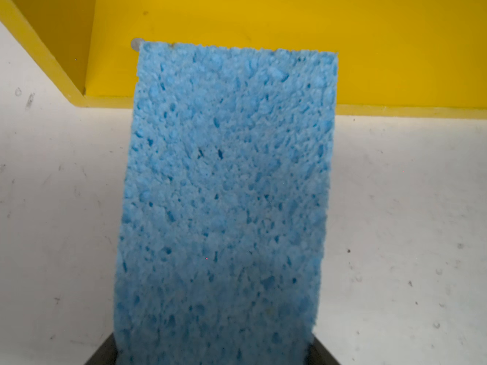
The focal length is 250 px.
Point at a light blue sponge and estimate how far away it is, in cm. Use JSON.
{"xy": [223, 214], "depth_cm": 8.7}
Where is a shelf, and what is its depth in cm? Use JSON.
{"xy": [392, 61], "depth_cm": 16.4}
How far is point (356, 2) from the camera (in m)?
0.172
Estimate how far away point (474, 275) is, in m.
0.151
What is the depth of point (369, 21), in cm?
17.0
